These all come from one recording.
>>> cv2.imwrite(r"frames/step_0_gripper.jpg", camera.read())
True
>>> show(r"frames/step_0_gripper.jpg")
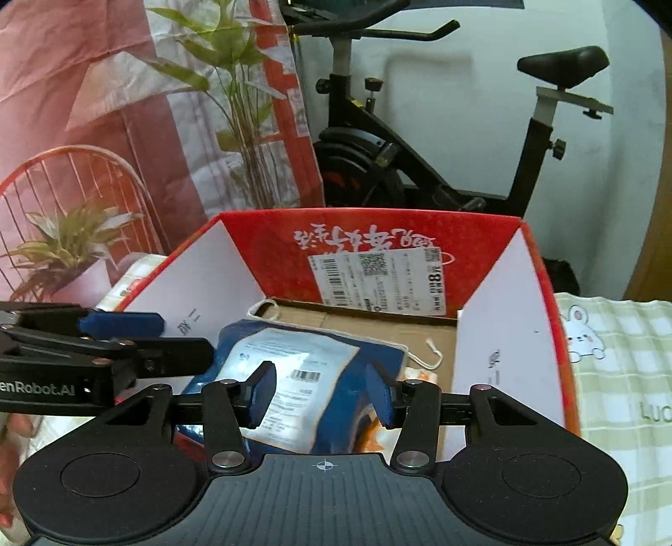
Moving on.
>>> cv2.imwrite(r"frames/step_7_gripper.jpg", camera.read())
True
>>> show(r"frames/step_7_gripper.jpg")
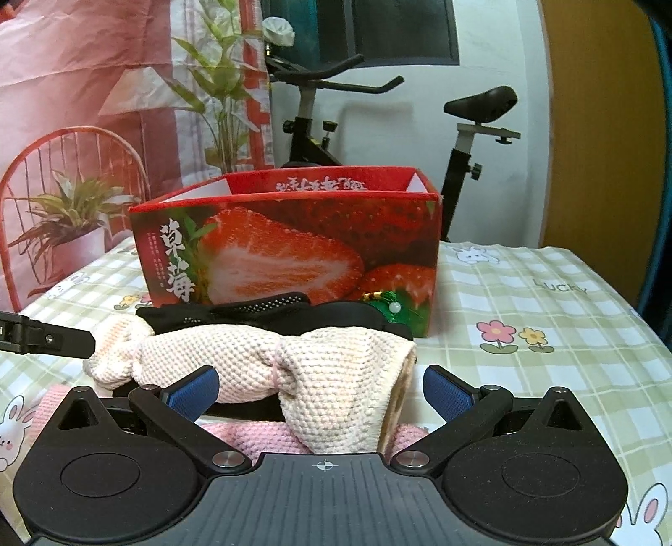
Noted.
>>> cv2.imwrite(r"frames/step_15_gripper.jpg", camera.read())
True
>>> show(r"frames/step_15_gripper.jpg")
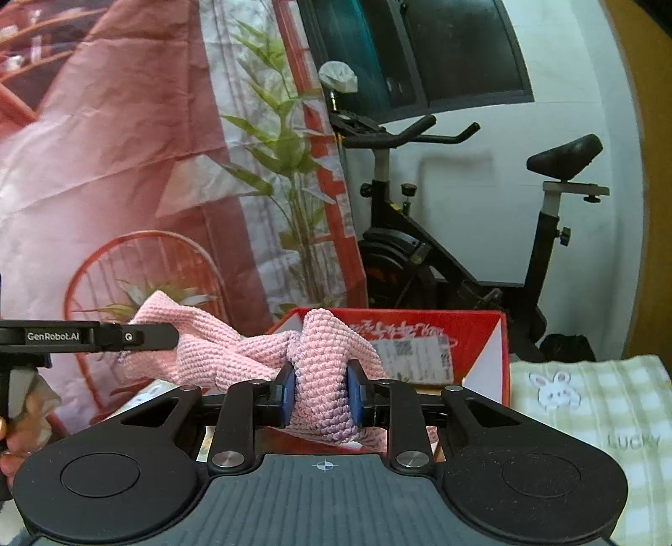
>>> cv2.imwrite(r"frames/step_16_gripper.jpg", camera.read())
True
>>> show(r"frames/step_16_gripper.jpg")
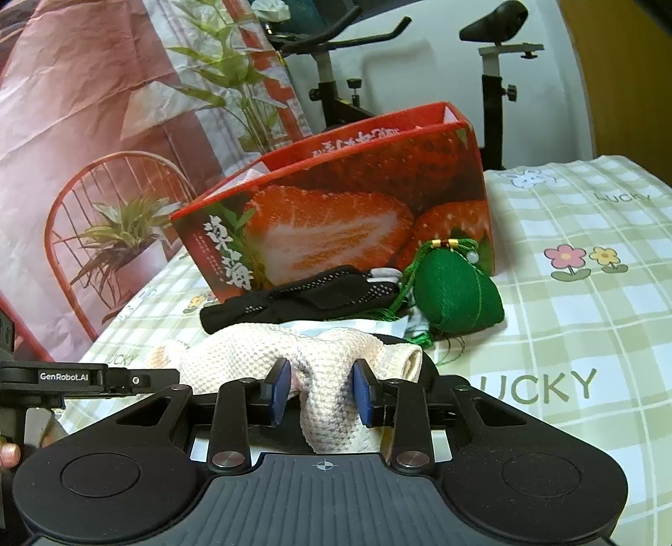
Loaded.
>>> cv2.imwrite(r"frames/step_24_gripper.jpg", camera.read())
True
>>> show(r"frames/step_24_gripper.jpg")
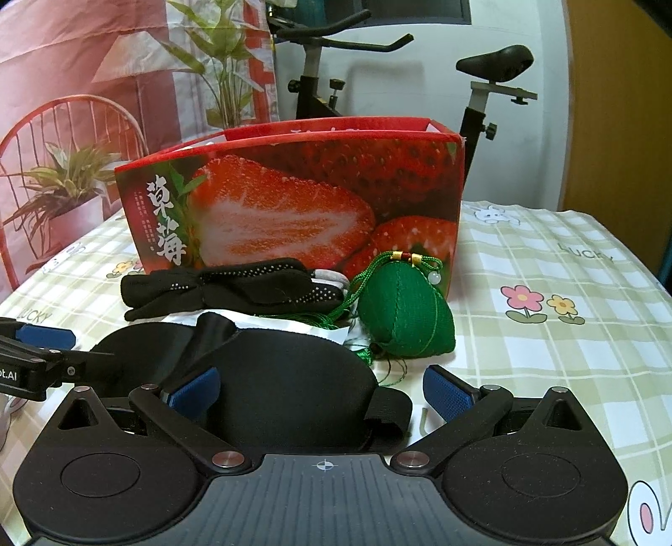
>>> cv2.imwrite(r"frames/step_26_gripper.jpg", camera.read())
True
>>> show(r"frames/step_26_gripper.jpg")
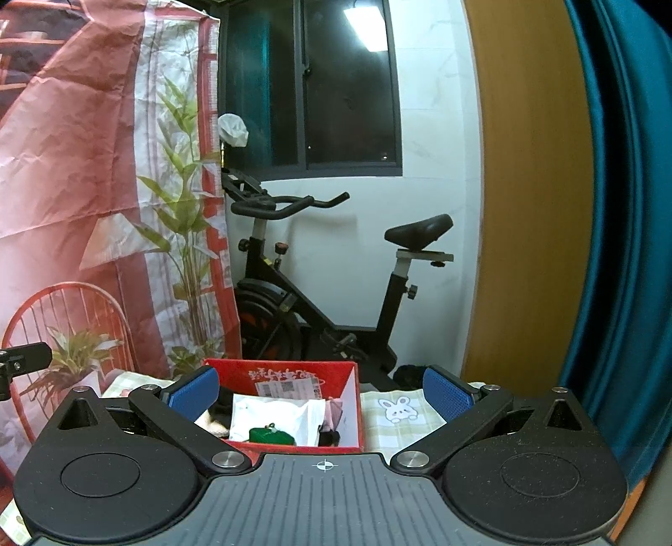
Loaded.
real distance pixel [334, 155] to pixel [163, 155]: 882 mm
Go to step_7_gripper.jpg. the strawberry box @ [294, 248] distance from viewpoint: 258 mm
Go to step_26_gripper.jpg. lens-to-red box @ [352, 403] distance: 500 mm
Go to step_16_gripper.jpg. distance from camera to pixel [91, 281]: 565 mm
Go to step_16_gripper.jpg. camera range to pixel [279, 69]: 866 mm
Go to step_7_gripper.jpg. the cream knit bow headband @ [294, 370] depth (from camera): 158 mm
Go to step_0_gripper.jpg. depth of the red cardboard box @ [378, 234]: 272 mm
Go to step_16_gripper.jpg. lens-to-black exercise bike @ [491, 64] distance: 614 mm
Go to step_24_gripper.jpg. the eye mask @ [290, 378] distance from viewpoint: 137 mm
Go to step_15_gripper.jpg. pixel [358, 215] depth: 1194 mm
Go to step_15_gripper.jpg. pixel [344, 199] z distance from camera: 1017 mm
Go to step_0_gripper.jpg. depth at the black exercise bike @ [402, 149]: 824 mm
